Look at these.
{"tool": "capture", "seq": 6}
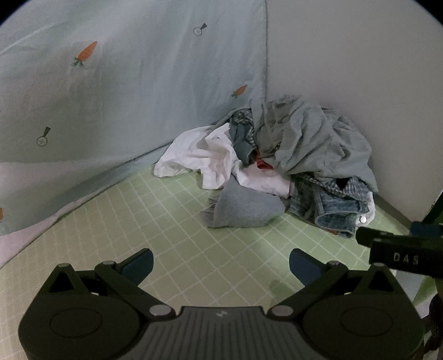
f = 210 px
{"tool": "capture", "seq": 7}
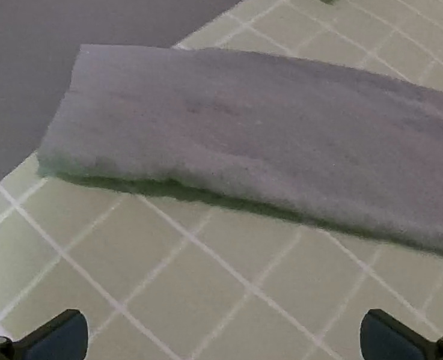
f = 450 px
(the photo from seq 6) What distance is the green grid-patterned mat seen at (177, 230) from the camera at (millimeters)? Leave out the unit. 432
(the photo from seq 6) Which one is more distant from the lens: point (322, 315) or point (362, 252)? point (362, 252)
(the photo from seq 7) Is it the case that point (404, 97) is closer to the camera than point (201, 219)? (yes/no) no
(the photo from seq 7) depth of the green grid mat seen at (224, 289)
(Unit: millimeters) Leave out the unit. 199
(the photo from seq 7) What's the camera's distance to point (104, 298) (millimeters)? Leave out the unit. 190
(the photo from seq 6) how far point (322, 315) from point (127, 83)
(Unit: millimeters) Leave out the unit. 544
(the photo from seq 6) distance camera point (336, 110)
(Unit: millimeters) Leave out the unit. 402
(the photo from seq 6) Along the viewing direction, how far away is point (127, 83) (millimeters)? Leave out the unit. 408
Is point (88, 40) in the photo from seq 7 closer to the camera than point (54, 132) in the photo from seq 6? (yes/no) yes
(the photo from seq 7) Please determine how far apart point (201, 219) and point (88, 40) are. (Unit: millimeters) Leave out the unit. 139
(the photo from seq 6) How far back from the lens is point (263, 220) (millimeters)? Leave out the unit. 430
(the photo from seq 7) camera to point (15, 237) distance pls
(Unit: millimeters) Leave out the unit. 198
